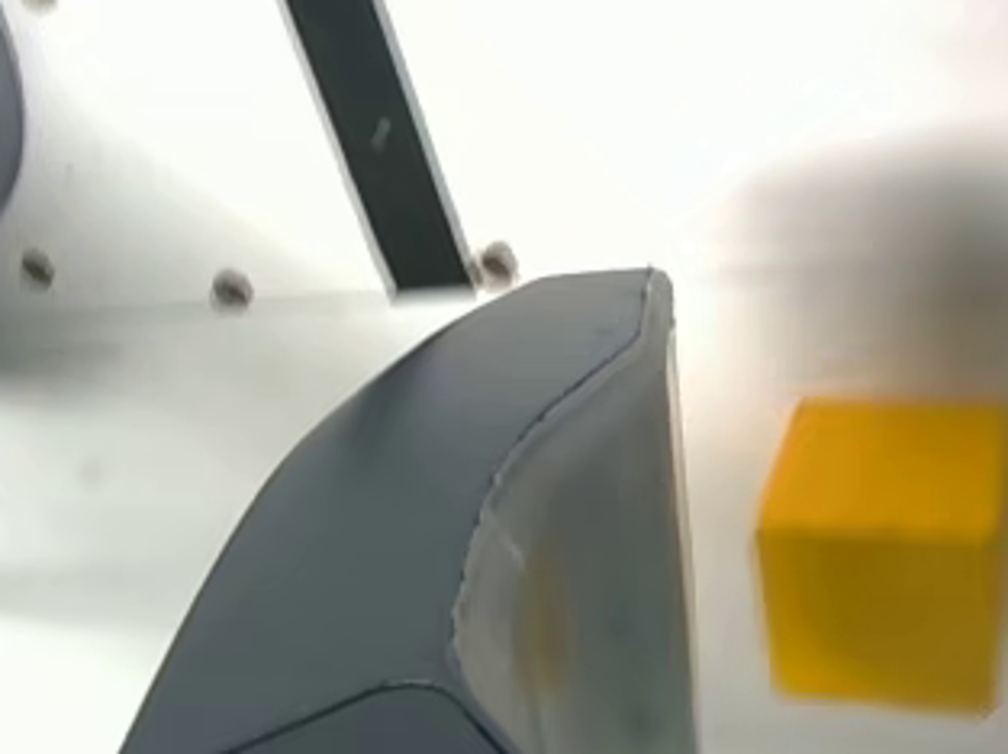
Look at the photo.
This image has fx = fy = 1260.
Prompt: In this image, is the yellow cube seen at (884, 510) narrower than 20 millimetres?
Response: no

